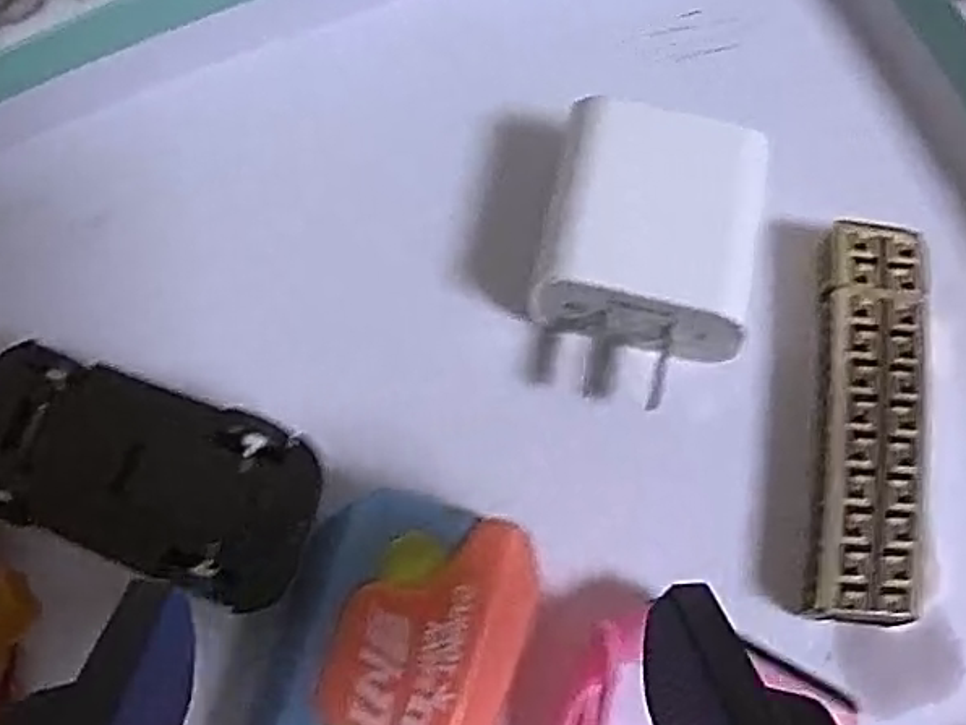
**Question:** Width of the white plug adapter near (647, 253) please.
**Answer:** About 4.0 centimetres

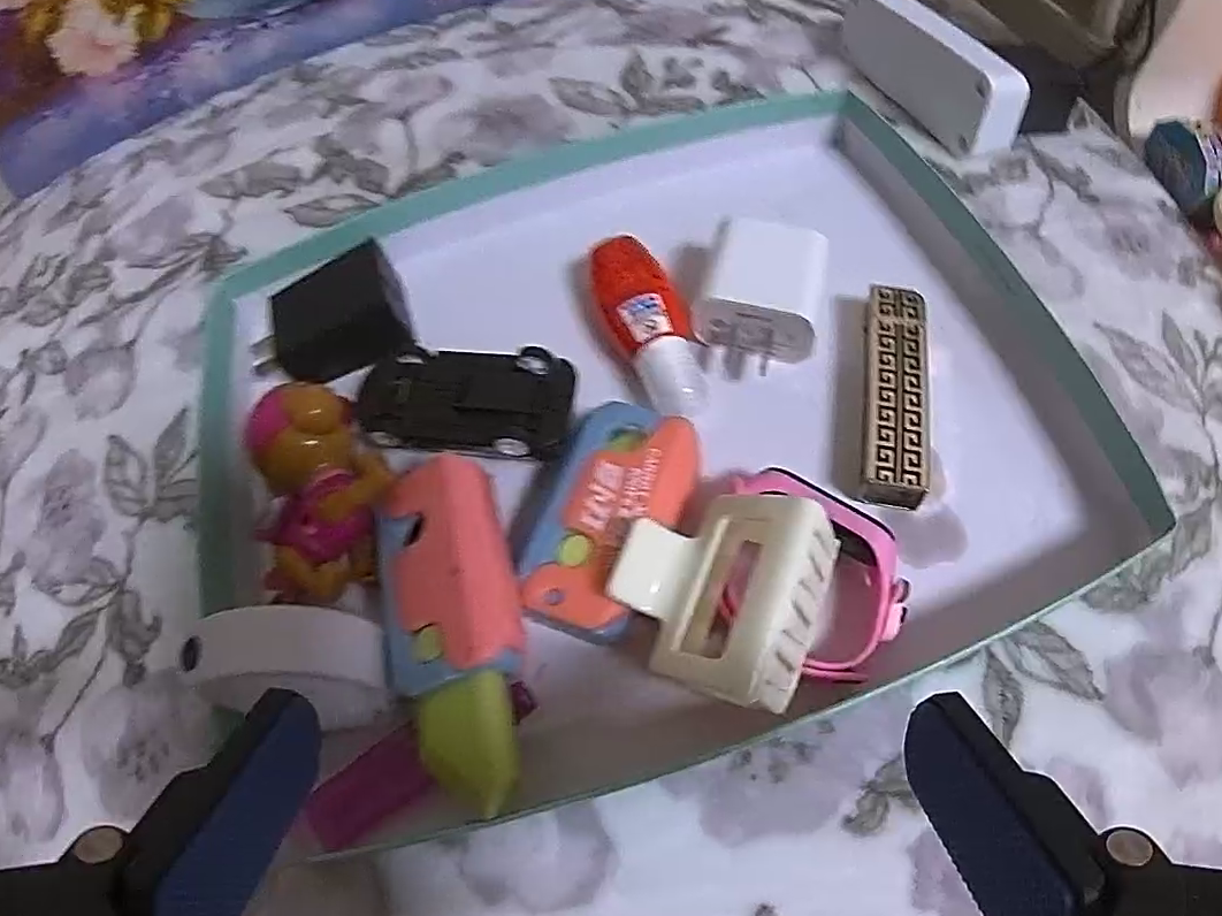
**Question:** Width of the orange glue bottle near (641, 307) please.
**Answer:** About 2.8 centimetres

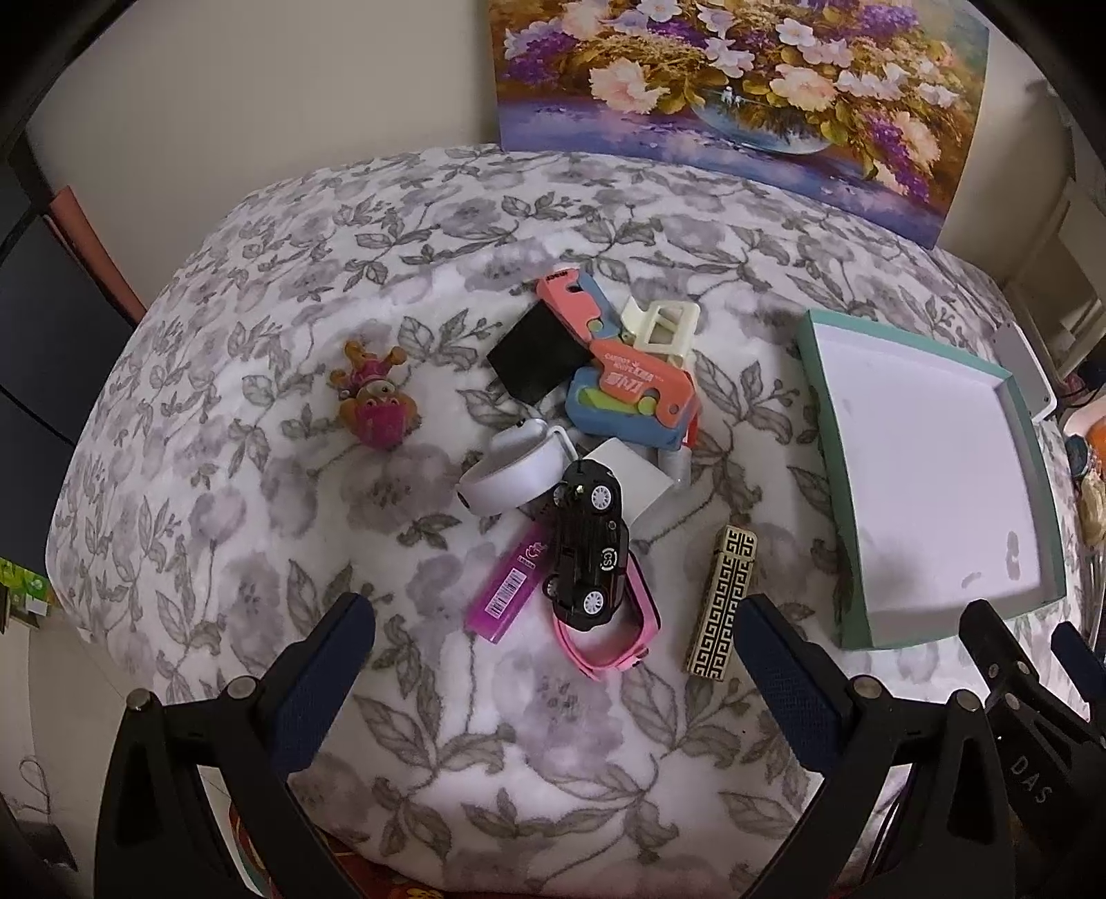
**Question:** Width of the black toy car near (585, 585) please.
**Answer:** About 3.5 centimetres

